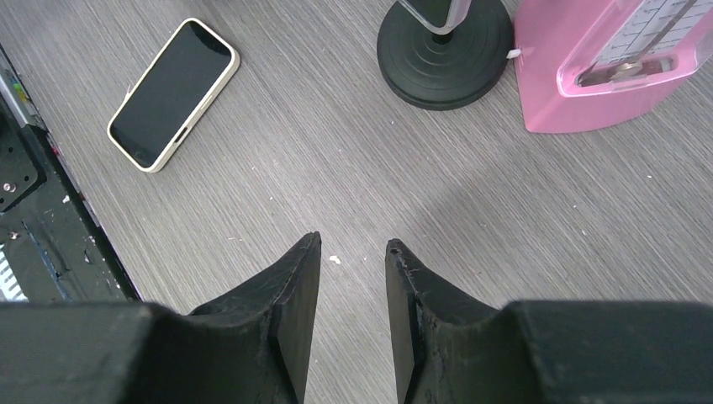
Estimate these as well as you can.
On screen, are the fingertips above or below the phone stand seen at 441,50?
Below
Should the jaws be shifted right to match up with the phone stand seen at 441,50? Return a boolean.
True
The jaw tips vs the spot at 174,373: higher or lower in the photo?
Higher
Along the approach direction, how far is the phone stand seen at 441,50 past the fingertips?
~205 mm
